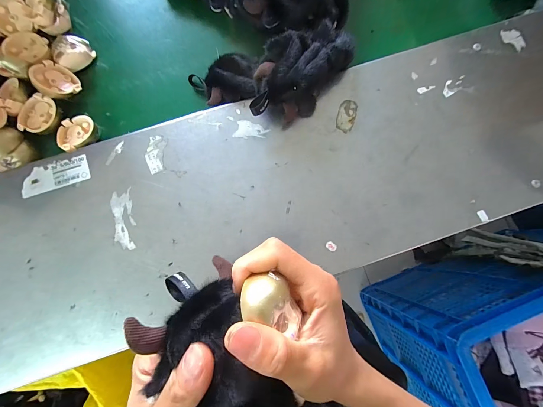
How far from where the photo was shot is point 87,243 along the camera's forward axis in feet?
0.993

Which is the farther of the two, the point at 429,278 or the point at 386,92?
the point at 429,278

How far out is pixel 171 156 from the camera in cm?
32.2

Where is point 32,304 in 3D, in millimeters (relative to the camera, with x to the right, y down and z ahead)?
(-266, 113, 294)

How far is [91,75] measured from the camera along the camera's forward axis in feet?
1.197

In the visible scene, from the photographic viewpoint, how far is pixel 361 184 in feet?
1.046

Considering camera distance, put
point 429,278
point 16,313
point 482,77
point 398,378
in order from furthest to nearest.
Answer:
point 429,278
point 398,378
point 482,77
point 16,313

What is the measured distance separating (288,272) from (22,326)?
1.060 feet

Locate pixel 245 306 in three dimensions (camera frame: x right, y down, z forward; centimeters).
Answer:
(-1.5, 6.1, 15.5)

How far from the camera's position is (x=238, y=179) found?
12.55 inches

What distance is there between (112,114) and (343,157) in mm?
311

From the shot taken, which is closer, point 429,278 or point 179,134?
point 179,134

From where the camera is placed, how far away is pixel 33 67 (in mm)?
325

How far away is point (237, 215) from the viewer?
31.2cm

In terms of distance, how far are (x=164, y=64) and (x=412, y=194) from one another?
1.222 ft

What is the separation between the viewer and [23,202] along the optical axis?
307mm

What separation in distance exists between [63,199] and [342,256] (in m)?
0.335

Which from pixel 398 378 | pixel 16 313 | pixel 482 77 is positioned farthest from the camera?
pixel 398 378

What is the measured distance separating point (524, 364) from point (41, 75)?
93.5 cm

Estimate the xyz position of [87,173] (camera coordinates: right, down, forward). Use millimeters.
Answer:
(-220, -35, 317)

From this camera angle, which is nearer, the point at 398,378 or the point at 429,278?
the point at 398,378

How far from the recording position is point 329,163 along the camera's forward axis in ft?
1.059

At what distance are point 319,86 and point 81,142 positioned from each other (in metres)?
0.302
